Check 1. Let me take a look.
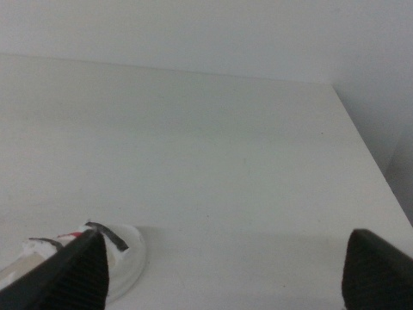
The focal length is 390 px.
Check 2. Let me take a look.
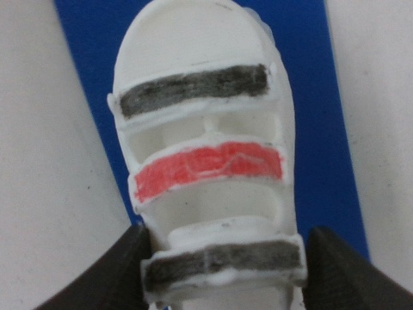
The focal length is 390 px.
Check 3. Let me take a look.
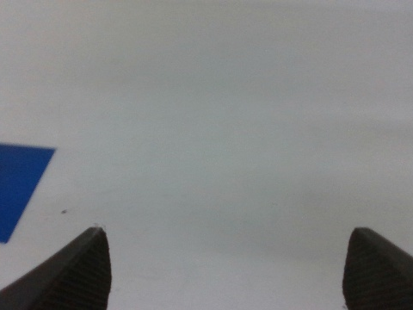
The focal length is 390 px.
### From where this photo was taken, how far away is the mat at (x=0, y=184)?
roughly 34.3 centimetres

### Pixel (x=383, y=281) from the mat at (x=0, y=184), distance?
roughly 33.5 centimetres

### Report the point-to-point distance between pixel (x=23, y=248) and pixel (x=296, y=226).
roughly 21.7 centimetres

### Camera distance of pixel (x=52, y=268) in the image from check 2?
roughly 16.5 centimetres

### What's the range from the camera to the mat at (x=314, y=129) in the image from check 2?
roughly 16.2 centimetres

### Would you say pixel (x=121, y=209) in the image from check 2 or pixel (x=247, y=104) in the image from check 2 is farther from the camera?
pixel (x=121, y=209) in the image from check 2

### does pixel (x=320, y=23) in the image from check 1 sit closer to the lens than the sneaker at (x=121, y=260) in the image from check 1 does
no

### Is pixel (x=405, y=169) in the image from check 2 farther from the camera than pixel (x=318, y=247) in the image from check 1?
no

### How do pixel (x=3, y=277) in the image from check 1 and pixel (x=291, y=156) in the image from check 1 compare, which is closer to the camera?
pixel (x=3, y=277) in the image from check 1

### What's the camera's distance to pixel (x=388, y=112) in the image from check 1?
roughly 65.8 centimetres

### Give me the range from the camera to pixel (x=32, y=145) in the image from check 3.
roughly 37.7 centimetres

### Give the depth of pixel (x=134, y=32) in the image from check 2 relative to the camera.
roughly 10.8 centimetres

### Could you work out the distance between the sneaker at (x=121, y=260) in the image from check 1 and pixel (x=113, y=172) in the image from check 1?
roughly 11.8 centimetres

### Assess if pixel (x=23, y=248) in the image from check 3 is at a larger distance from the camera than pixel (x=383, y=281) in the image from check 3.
yes

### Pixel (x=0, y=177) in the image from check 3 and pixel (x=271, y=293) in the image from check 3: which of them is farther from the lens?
pixel (x=0, y=177) in the image from check 3

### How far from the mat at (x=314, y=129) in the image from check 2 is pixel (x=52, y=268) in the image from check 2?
roughly 12.5 centimetres

